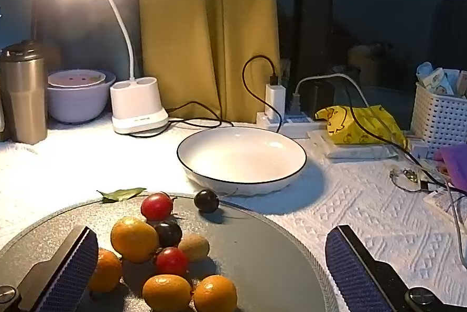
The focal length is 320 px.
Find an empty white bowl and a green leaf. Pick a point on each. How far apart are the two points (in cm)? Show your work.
Empty white bowl: pixel (241, 160), depth ≈ 46.9 cm
Green leaf: pixel (121, 195), depth ≈ 38.4 cm
Difference across the image ≈ 16.0 cm
Depth difference = 46.9 - 38.4 = 8.5 cm
Distance = √(difference across the image² + depth difference²) = √(16.0² + 8.5²) = 18.1 cm
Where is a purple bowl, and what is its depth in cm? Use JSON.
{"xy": [79, 100], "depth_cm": 55.1}
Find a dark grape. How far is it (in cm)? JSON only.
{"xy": [168, 232], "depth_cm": 29.5}
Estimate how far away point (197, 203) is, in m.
0.351
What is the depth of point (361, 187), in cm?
40.7
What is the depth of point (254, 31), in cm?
54.6
